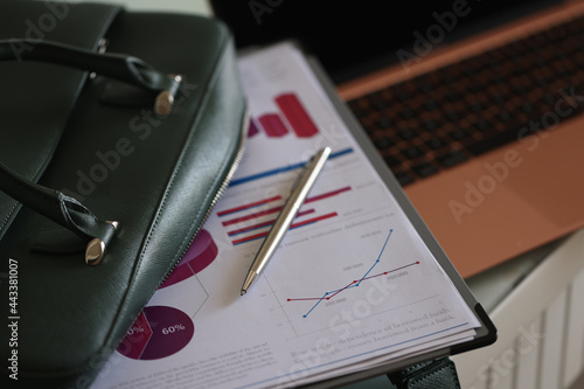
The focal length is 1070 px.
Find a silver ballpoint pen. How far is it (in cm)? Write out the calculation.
Location: (286, 216)
Edge pixels: (242, 294), (326, 147)
Size in the image = √((326 − 242)² + (294 − 147)²) = 169 px
Real size ≈ 12.5 cm
Depth = focal length × real size / size in the image = 1070 × 12.5 / 169 = 79.1 cm
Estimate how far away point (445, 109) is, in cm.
93.0
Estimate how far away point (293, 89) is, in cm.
92.1
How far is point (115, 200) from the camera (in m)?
0.735
